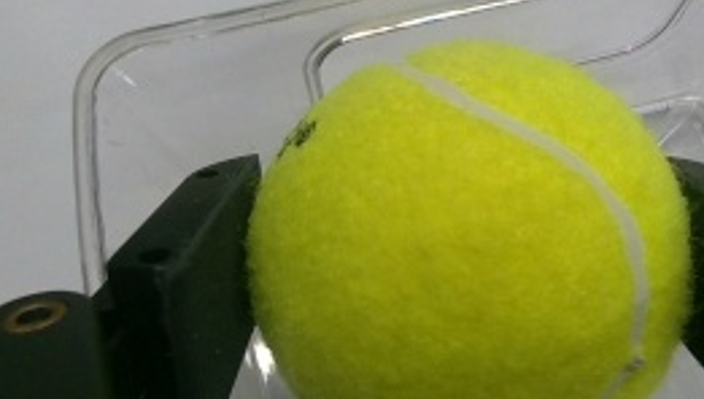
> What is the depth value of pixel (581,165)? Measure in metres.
0.073 m
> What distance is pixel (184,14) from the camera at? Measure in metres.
0.203 m
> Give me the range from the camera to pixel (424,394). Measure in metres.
0.075 m
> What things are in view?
A tennis ball, black gripper jaws, clear plastic container
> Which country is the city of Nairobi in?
Kenya
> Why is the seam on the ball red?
It isn't red; the seam is whitish-grey.
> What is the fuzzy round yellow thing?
A tennis ball
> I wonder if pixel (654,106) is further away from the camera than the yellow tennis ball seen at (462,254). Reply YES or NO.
YES
